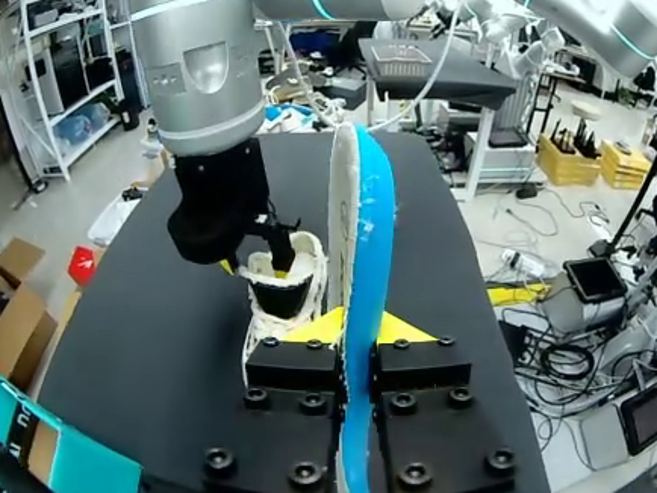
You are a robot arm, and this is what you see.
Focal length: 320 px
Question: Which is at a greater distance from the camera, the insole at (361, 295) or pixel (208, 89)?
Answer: pixel (208, 89)

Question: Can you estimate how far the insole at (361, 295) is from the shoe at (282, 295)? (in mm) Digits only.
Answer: 275

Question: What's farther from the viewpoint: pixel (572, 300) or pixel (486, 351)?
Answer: pixel (572, 300)

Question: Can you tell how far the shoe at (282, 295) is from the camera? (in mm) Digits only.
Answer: 356

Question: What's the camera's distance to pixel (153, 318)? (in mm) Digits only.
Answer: 432

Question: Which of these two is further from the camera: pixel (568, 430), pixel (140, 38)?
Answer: pixel (568, 430)

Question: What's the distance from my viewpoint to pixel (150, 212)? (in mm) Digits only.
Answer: 616

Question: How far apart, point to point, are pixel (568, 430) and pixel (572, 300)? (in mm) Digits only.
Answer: 480

